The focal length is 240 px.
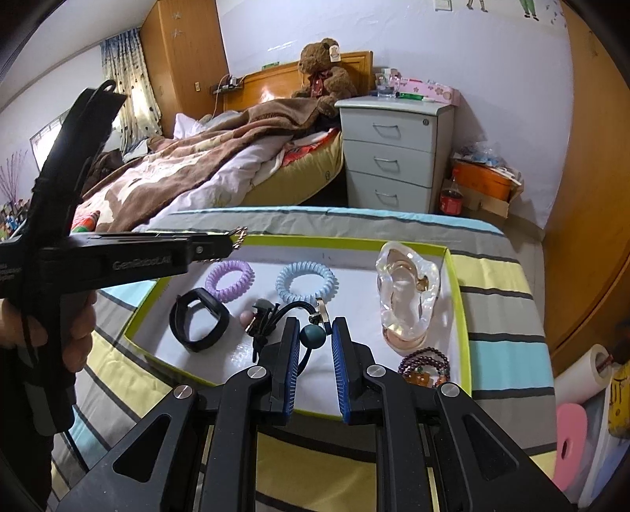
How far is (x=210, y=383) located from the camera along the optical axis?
14.7 centimetres

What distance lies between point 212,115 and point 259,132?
1.479 meters

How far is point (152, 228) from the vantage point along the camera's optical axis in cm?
37.9

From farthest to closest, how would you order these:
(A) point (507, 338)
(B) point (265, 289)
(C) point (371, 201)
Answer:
(C) point (371, 201) > (B) point (265, 289) > (A) point (507, 338)

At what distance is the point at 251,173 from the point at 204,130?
3.291 ft

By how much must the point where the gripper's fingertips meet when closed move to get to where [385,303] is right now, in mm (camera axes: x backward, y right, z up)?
(-33, 49, 9)

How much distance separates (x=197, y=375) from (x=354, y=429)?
5.13 inches

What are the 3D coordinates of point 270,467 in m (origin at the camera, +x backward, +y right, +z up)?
(-0.116, -0.028, -0.134)

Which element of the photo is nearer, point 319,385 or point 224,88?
point 319,385

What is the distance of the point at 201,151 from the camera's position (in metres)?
1.029

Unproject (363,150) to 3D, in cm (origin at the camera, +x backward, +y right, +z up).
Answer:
(-87.5, 20.0, 45.5)

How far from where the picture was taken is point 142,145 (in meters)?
1.785

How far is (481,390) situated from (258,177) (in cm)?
79.8

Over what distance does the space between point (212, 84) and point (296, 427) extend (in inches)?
95.02

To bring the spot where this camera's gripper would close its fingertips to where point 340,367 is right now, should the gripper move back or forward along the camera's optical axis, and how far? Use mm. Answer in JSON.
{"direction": "back", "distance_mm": 46}

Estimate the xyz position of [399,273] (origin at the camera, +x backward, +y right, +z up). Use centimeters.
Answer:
(-18.1, 6.7, -0.7)

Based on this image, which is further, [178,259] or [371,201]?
[371,201]

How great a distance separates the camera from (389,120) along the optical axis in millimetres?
725

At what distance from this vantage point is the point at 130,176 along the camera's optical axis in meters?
0.956

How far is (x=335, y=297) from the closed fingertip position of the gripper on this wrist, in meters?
0.087

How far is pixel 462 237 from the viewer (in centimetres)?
25.1

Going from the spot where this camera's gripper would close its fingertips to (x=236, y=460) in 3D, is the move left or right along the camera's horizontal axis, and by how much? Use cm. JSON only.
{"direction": "left", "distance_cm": 1.9}

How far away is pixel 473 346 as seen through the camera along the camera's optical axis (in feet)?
0.516

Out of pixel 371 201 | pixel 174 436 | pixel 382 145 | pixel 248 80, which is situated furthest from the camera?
pixel 248 80

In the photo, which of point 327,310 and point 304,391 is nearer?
point 304,391

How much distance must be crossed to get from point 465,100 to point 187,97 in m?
2.040

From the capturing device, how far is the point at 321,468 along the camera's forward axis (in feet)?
0.375
